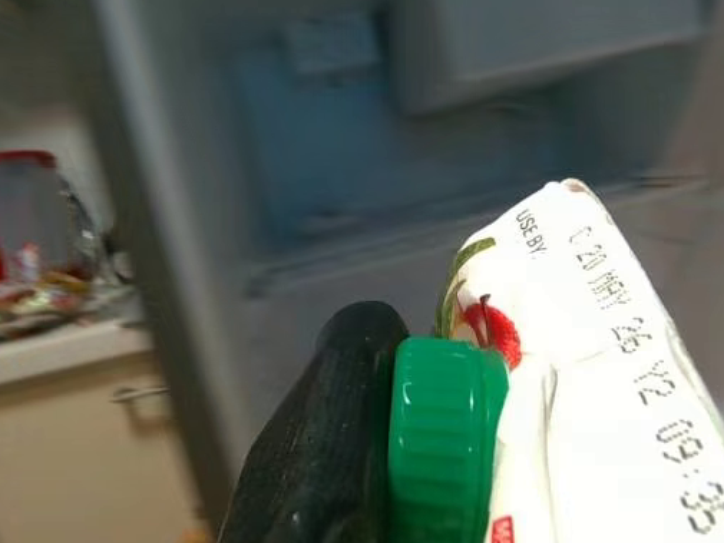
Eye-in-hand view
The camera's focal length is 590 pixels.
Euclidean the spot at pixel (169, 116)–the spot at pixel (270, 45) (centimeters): 29
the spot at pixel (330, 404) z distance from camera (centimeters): 6
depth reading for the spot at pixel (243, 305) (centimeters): 32
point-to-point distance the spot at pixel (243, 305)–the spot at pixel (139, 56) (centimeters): 14
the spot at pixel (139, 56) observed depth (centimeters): 24
